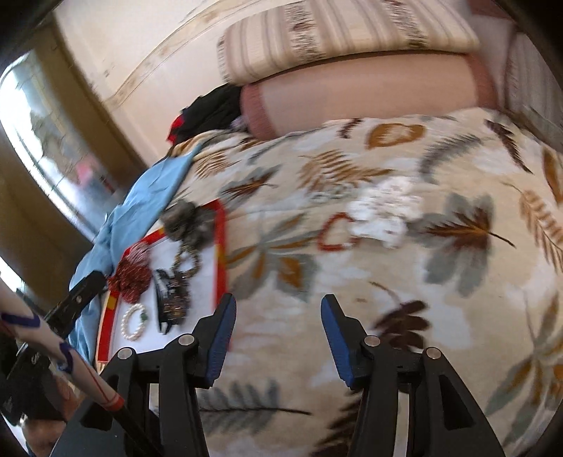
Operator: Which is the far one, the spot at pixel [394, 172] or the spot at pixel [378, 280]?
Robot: the spot at pixel [394, 172]
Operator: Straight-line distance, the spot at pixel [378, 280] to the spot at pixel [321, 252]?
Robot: 7.8 cm
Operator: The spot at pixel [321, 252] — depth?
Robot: 25.4 cm
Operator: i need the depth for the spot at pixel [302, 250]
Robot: 26.7 cm
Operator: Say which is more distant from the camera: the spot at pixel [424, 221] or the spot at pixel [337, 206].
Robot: the spot at pixel [337, 206]
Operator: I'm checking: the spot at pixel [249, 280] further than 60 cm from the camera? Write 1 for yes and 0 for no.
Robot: 0
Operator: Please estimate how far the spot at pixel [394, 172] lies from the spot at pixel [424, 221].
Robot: 10.7 cm
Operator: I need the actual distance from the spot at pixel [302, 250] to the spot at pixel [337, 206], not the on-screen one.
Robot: 8.2 cm
